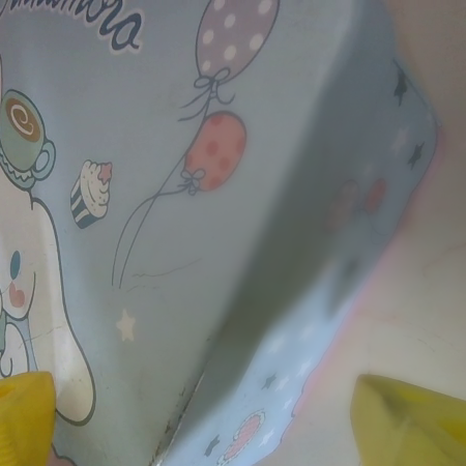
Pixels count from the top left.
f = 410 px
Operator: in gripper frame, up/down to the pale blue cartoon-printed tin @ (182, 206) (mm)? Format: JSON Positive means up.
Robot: {"up_mm": 47}
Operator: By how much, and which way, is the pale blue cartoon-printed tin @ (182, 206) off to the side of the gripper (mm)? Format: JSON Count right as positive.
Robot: {"right_mm": -4}
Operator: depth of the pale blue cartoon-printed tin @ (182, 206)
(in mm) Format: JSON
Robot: {"result_mm": 69}
